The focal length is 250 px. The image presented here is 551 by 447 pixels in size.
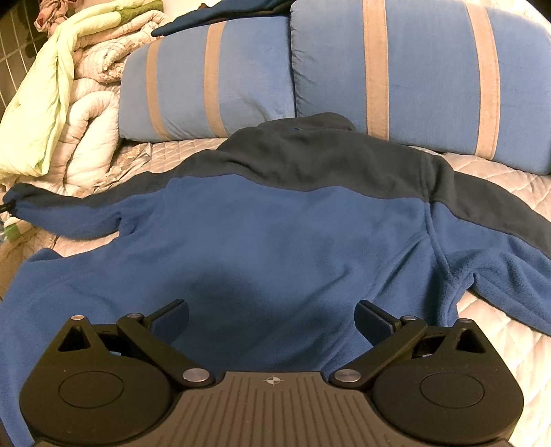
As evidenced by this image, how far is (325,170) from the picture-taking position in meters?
0.364

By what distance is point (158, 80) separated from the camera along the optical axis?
54.3 centimetres

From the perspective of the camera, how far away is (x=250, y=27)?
0.431 metres

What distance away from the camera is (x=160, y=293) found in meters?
0.271

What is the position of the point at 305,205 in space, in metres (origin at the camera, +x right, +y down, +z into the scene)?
(0.043, -0.047, 0.338)

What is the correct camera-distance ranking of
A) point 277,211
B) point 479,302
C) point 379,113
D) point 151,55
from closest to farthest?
point 479,302 < point 277,211 < point 379,113 < point 151,55

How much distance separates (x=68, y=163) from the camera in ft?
1.803

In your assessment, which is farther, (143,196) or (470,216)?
(143,196)

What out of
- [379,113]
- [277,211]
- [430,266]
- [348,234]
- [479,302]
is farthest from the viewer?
[379,113]

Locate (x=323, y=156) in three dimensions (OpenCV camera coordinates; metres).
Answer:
(0.076, -0.129, 0.372)

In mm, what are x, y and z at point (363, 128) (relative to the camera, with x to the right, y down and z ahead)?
(173, -216, 438)

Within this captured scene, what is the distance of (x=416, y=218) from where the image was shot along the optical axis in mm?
281

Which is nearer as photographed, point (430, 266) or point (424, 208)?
point (430, 266)

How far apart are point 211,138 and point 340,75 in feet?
1.200

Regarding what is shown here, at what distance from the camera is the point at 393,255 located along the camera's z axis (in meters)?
0.255

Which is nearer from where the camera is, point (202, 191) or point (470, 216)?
point (470, 216)

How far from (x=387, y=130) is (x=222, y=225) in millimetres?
348

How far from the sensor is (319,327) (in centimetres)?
21.4

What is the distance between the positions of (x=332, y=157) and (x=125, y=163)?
0.598 m

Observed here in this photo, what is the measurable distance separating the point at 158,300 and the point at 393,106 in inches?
18.98

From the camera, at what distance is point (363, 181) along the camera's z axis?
1.120 feet

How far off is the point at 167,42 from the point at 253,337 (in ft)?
2.381

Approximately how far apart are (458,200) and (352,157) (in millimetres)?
167
